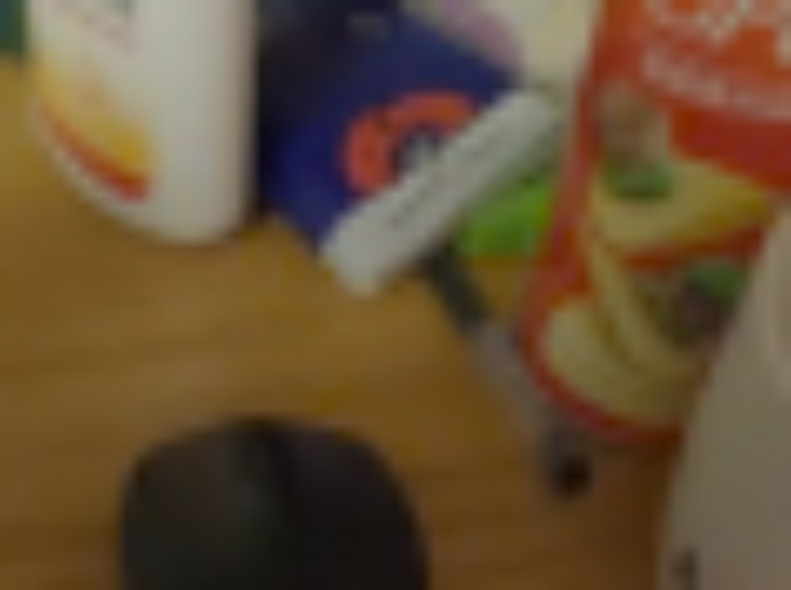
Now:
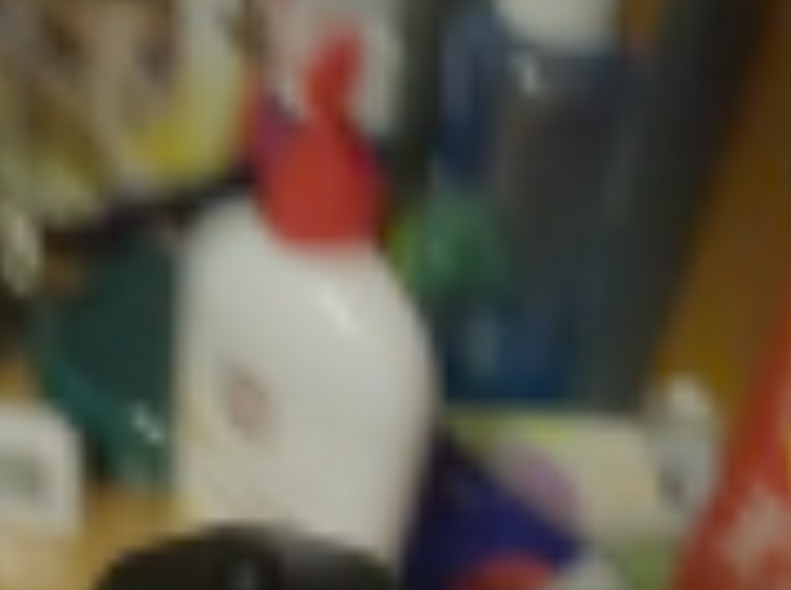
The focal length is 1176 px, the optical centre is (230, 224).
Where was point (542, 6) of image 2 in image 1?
out of view
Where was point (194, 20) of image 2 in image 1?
out of view
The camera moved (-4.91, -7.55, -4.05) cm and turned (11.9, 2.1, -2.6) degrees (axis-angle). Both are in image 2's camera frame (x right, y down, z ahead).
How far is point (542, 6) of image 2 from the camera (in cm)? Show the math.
Same point in image 1: out of view, so can't triangulate
Estimated depth ≈ 38.7 cm
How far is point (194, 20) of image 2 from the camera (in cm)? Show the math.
Same point in image 1: out of view, so can't triangulate
Estimated depth ≈ 48.6 cm
